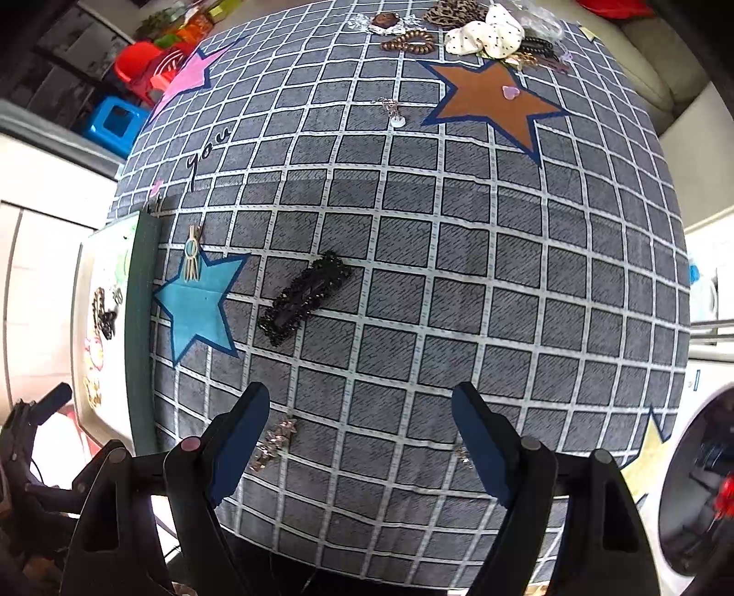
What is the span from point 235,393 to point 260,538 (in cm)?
15.2

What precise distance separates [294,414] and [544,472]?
0.589 ft

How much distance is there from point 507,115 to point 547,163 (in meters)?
0.06

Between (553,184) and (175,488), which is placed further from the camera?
(553,184)

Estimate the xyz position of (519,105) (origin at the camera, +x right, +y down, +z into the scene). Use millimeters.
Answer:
(148, -191, 175)

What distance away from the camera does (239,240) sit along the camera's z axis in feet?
0.73

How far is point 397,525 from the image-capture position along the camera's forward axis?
177mm

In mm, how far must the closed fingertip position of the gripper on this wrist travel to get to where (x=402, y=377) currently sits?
64

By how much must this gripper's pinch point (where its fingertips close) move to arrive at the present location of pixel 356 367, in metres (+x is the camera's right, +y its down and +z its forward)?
(-0.003, 0.001, 0.064)

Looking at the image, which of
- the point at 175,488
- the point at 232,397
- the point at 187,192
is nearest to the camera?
the point at 175,488

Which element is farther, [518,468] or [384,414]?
[384,414]

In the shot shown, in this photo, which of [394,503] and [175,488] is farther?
[394,503]

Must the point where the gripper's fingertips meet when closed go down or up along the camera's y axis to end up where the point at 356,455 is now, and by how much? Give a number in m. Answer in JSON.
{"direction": "down", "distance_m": 0.068}

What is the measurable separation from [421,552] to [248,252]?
0.29 m

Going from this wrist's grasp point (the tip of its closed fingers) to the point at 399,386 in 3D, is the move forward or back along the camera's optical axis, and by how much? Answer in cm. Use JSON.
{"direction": "forward", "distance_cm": 5.7}

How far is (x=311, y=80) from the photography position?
221 millimetres

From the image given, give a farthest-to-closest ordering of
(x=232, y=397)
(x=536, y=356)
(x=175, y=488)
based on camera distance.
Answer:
(x=232, y=397) > (x=536, y=356) > (x=175, y=488)

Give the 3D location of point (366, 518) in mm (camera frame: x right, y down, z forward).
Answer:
(6, 164, 182)

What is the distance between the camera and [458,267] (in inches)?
7.19

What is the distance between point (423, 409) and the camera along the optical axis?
0.594 ft

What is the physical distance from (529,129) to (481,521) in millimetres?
330

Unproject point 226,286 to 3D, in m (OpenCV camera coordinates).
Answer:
(-0.113, -0.023, 0.221)

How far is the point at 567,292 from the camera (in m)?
0.16

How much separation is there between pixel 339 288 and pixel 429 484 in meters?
0.16

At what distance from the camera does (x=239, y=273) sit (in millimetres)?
219

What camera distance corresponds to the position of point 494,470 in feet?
0.23

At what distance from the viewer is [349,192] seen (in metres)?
0.20
